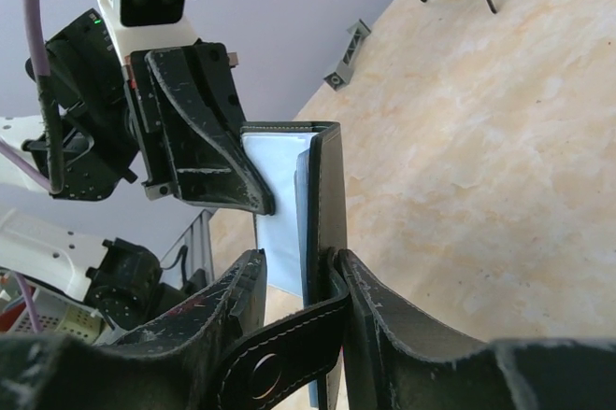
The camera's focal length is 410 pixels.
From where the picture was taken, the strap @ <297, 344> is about 0.094 m away.
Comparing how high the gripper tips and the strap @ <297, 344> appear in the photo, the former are higher.
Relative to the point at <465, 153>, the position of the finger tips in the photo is lower.
